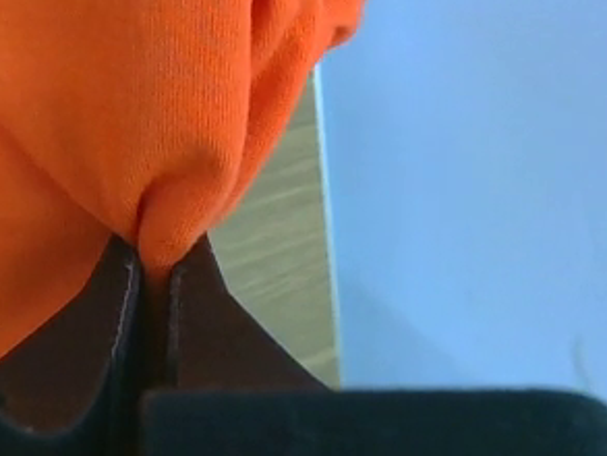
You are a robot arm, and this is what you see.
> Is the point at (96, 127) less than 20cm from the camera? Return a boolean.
true
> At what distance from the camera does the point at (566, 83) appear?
28.3cm
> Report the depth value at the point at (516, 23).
29.1cm
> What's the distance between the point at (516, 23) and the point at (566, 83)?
2.8cm
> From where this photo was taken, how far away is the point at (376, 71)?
33.9cm
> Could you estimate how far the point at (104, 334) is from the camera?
9.3cm
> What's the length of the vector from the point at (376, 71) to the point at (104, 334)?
26.3cm
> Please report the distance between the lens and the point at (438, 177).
33.0cm
